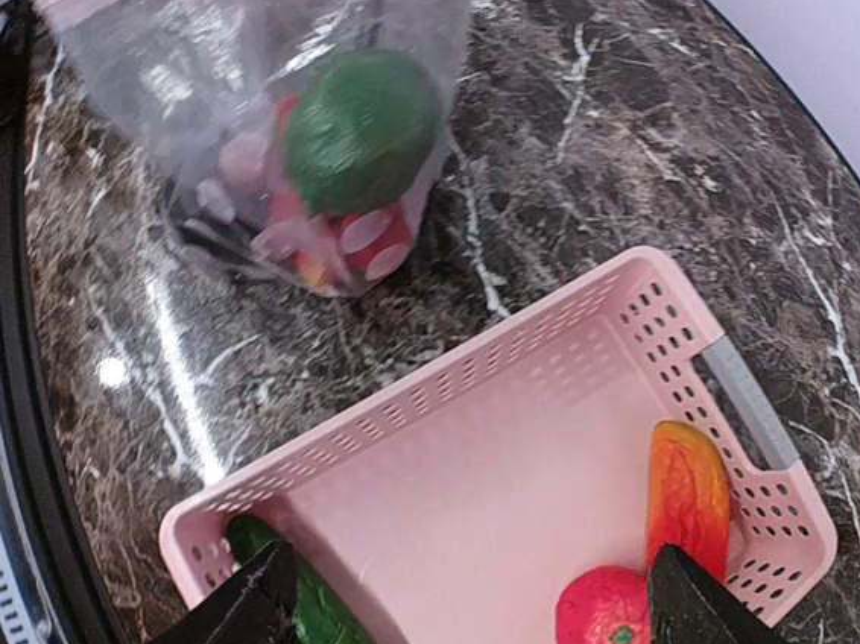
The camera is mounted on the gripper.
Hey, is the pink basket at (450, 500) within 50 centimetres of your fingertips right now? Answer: yes
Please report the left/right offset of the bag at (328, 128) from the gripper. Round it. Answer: Just about 2 inches to the left.
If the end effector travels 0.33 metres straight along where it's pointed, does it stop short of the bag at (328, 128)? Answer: no
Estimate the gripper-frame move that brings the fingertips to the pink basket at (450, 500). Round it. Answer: Move the gripper 1 inch to the left, 6 inches down and 6 inches forward.
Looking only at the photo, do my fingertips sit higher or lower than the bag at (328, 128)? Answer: The fingertips are lower in the photo.
